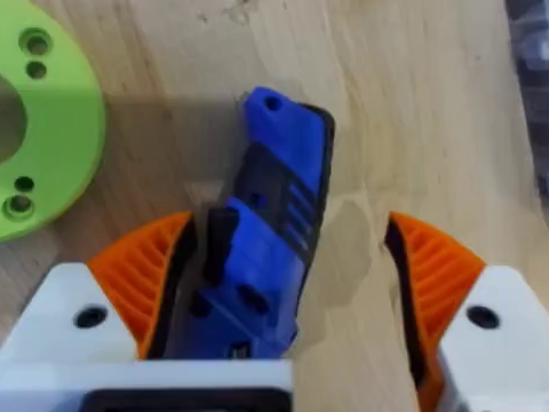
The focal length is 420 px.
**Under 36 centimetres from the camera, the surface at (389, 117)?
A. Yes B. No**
A.

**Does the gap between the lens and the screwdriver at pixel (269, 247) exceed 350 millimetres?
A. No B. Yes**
A.

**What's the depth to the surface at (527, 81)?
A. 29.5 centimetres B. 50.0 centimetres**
A.

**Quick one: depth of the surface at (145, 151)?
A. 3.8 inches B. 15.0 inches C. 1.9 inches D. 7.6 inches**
D.

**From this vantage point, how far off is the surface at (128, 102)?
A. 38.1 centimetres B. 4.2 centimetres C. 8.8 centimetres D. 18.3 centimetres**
D.

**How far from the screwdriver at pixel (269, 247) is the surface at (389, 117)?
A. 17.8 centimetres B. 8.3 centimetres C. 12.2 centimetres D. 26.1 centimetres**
C.

